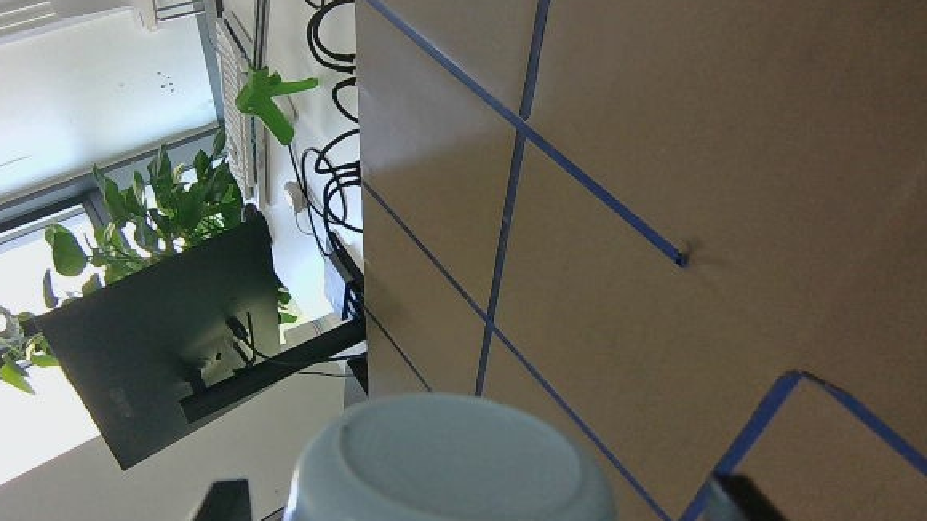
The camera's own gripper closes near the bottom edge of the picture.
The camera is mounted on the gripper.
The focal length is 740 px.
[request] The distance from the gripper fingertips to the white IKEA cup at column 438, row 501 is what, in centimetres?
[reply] That's about 4.4 centimetres.
